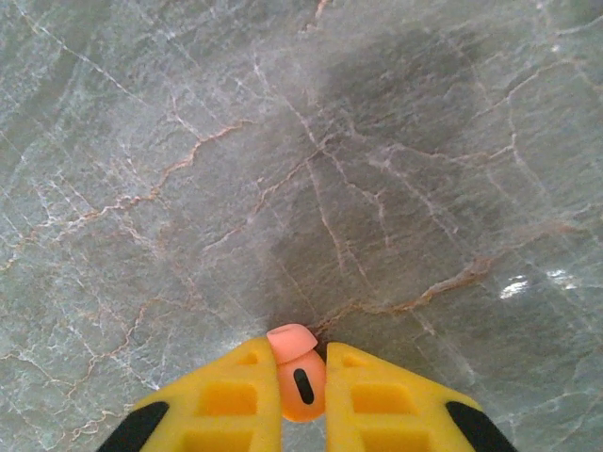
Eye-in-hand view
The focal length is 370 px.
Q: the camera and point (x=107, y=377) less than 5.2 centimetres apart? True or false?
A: false
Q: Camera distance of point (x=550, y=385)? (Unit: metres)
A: Seen from the camera, point (x=550, y=385) lies at a depth of 0.083 metres.
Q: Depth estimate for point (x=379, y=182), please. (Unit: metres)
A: Along the camera's viewing axis, point (x=379, y=182) is 0.078 metres out.
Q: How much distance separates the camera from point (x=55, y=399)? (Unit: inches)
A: Point (x=55, y=399) lies at roughly 4.9 inches from the camera.
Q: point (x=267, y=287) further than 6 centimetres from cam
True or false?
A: true
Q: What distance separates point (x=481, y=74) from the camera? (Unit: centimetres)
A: In camera coordinates, point (x=481, y=74) has a depth of 6.8 centimetres.
